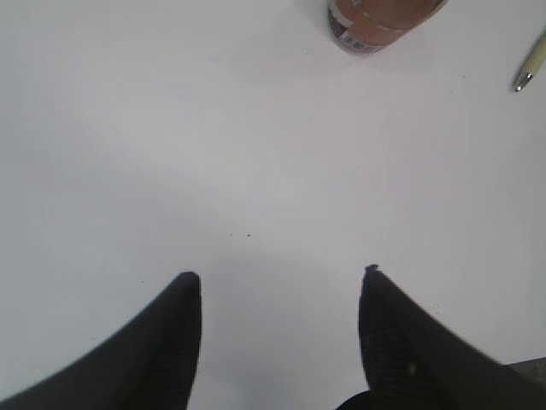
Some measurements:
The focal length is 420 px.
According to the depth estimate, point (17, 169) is 270 mm from the camera.
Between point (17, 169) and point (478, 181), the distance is 335 mm.
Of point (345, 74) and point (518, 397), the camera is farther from point (345, 74).
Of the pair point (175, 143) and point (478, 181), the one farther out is point (478, 181).
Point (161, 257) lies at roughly 291 mm from the camera.
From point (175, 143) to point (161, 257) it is 79 mm.
